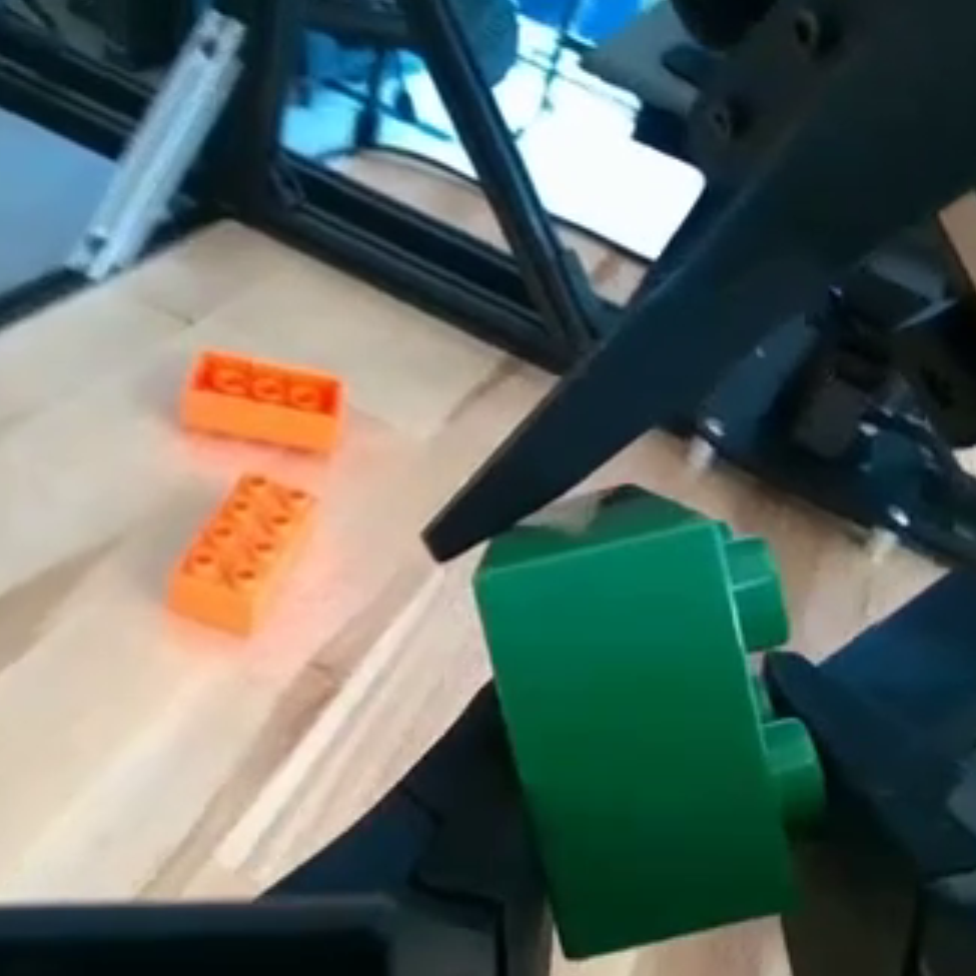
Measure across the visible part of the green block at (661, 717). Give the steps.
Physical size ≈ 2.1 cm
Endpoints: (512, 752), (764, 693)
Size in the image = √((764 - 512)² + (752 - 693)²) = 259 px
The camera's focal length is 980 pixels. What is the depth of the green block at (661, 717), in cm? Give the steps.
Depth = focal length × physical size / size in the image = 980 × 2.1 / 259 = 7.9 cm
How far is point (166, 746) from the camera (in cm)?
31.3
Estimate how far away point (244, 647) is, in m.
0.350
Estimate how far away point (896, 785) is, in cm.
7.4
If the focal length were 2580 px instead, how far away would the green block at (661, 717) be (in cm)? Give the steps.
Depth = focal length × physical size / size in the image = 2580 × 2.1 / 259 = 20.9 cm
